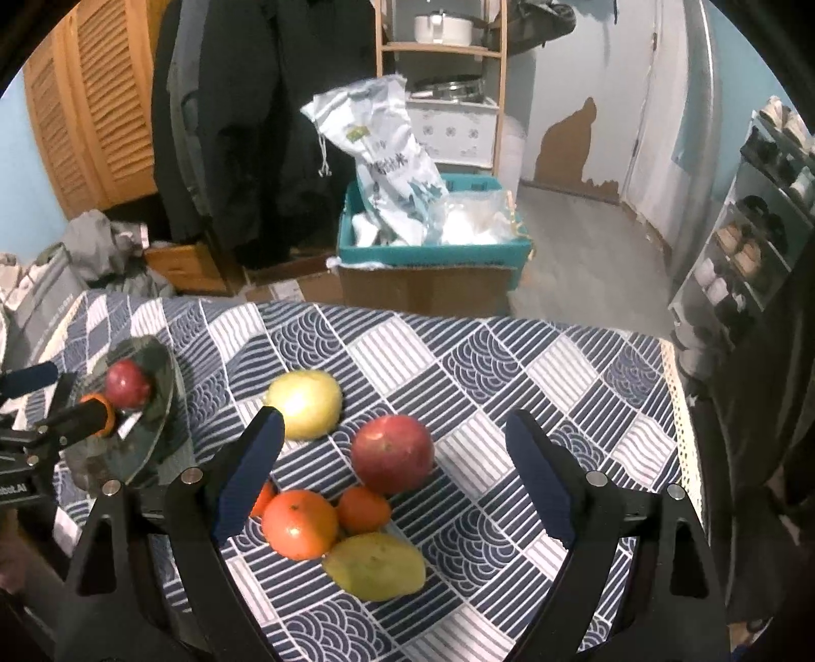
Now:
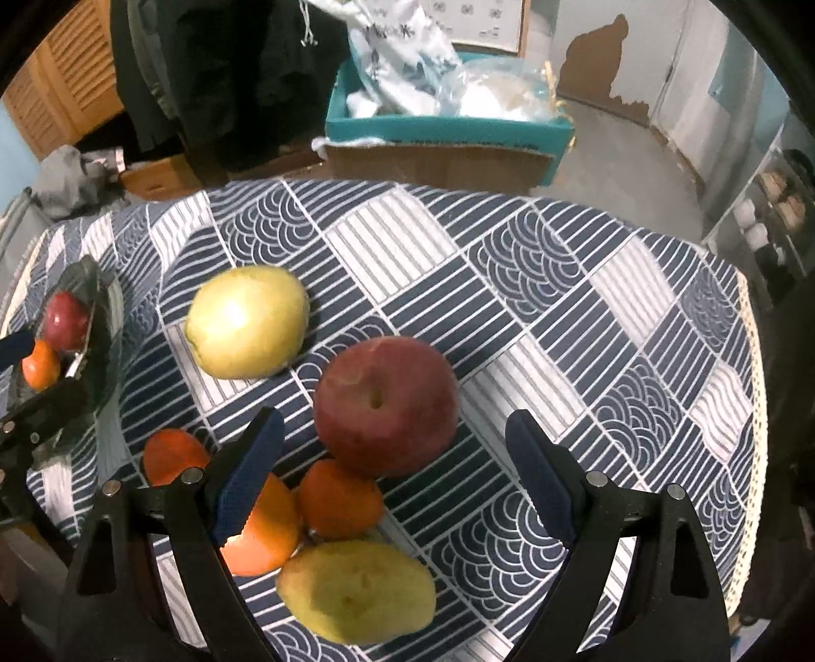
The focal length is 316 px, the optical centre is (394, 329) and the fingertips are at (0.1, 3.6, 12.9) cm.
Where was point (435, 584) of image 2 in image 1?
[425, 570]
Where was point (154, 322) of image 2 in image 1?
[226, 398]
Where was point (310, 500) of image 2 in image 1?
[347, 509]
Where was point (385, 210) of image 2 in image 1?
[387, 333]
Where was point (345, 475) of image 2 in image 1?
[368, 493]
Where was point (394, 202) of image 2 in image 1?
[393, 327]
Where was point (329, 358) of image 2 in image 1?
[353, 429]
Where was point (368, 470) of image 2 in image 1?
[383, 488]
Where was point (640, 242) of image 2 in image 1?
[568, 338]
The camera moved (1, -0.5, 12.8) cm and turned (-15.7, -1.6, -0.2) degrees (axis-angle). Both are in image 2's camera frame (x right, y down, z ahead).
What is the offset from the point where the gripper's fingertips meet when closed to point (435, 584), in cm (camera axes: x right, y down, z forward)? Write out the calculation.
Same point in image 1: (425, 570)
Lens distortion: large, but it has little effect on this depth
Without the rotation = (425, 570) rotated by (15.7, 1.6, 0.2) degrees = (428, 455)
Parallax in y = 455 - 584 = -129 px
Pixels from centre = 455 - 329 = 126 px
Depth = (focal length × move down - pixels from centre × move ahead) / parallax = (316 × (-0.5) - 126 × 12.8) / (-129) = (-158 - 1612.8) / (-129) = -1770.8 / (-129) = 13.7 cm
Right of the camera ≈ 2.4 cm
Down from the camera ≈ 14.8 cm
From the fingertips = (right, down, depth) - fingertips = (2.4, 14.8, 13.7) - (0.1, 3.6, 12.9) = (2.3, 11.2, 0.8) cm
Is that point where the fingertips would close? no
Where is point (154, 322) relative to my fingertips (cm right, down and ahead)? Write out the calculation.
Same point in image 1: (226, 398)
Lens distortion: too large to triangulate
Depth by eye ≈ 19.3 cm
Right of the camera ≈ -18.6 cm
Down from the camera ≈ -0.6 cm
From the fingertips = (right, down, depth) - fingertips = (-18.6, -0.6, 19.3) - (0.1, 3.6, 12.9) = (-18.7, -4.2, 6.4) cm
Is that point where the fingertips would close? no
